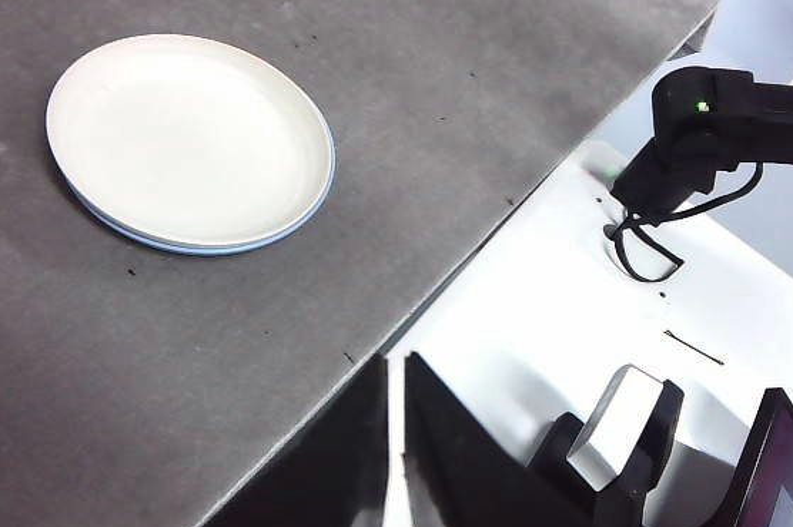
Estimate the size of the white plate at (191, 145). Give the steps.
Real span ≈ 21.3 cm
Opposite edges: (50, 99), (327, 191)
Span in pixels = √((327 - 50)² + (191 - 99)²) = 292 px
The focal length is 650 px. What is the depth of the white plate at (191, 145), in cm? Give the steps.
Distance = focal length × real span / span in pixels = 650 × 21.3 / 292 = 47.4 cm
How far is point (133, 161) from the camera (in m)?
0.49
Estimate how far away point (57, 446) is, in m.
0.37
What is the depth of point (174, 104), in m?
0.53
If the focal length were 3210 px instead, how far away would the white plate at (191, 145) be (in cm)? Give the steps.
Distance = focal length × real span / span in pixels = 3210 × 21.3 / 292 = 234.2 cm
